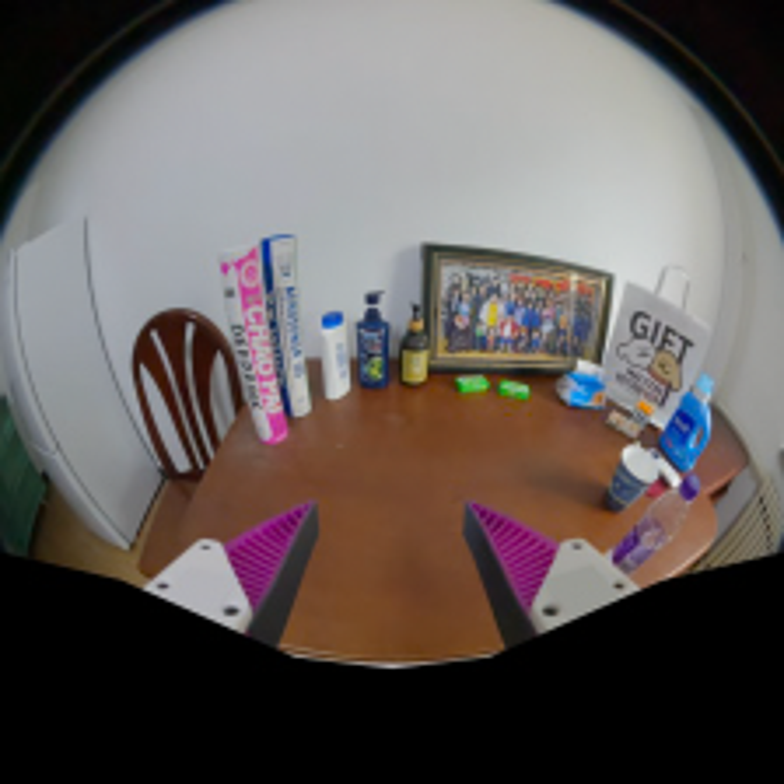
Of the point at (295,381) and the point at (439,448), the point at (439,448) is lower.
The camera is 42.0 cm above the tabletop.
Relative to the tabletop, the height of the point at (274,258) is 34.6 cm.
